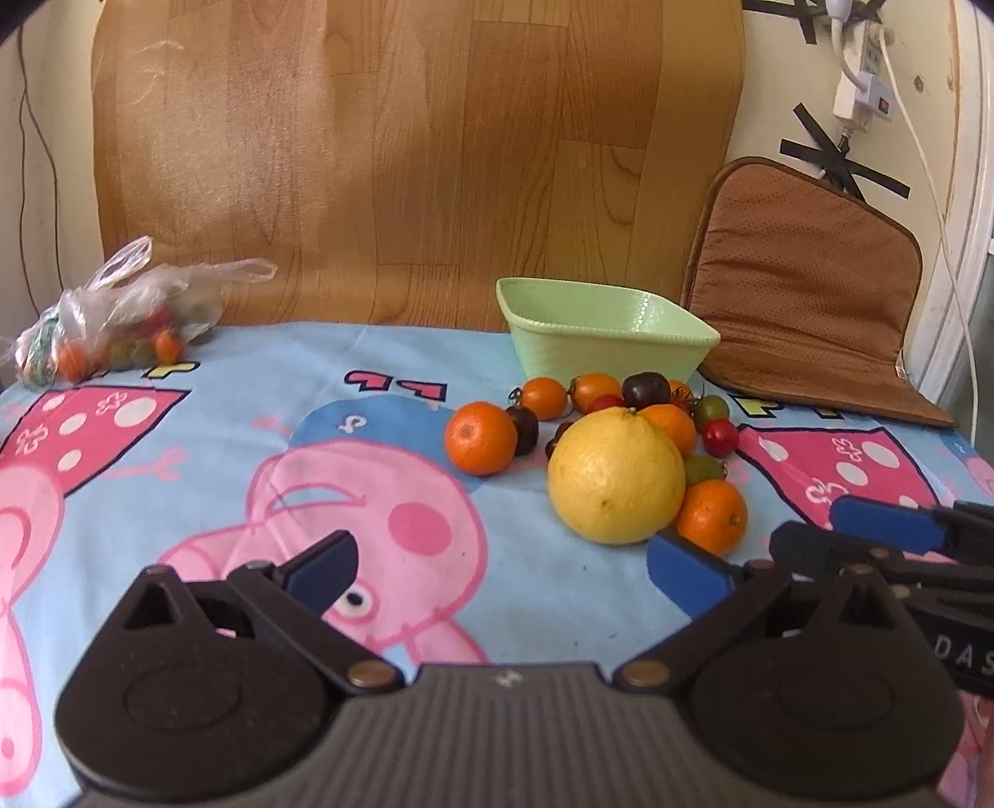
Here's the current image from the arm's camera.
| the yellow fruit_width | 62 millimeters |
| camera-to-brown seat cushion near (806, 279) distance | 436 millimeters |
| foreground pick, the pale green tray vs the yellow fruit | The yellow fruit |
